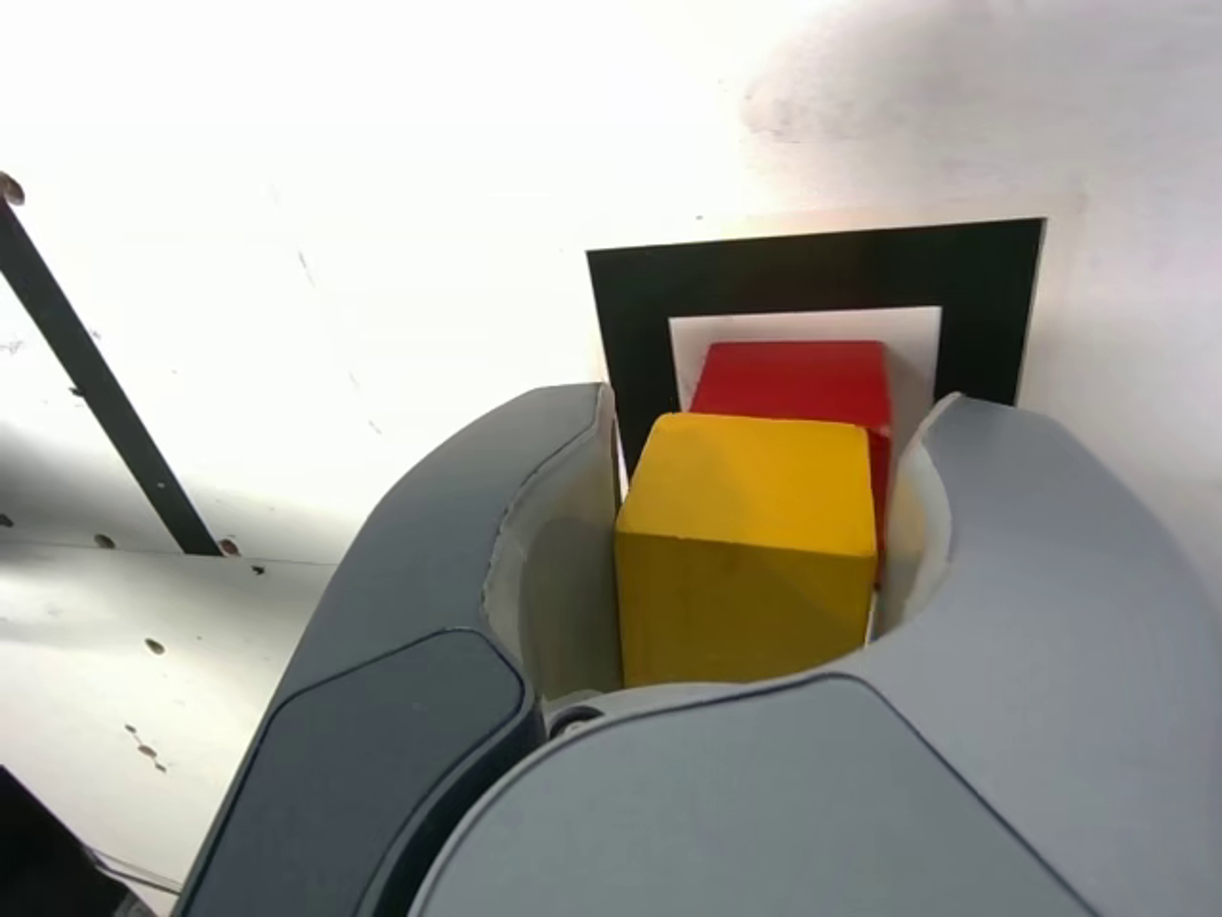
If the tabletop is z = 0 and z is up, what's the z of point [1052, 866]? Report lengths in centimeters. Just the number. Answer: 13.6
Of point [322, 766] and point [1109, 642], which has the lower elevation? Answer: point [1109, 642]
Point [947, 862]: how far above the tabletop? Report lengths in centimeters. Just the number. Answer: 13.7
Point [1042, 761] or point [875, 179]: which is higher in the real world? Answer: point [1042, 761]
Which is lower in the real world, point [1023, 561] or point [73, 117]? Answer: point [73, 117]
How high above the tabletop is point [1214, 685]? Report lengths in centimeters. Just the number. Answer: 11.8
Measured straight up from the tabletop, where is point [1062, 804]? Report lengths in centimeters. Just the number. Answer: 13.1
